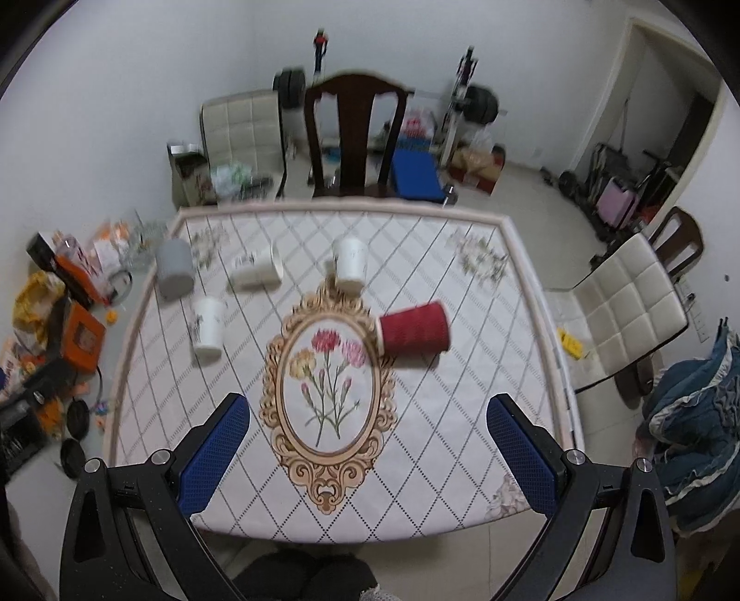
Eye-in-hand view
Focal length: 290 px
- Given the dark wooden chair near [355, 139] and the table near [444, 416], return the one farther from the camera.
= dark wooden chair
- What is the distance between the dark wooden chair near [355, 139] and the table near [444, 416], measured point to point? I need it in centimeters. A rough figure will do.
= 111
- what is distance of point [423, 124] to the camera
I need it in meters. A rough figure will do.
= 1.68
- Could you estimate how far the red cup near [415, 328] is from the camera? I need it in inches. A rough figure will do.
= 17
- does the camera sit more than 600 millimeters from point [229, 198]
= yes
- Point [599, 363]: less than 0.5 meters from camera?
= no
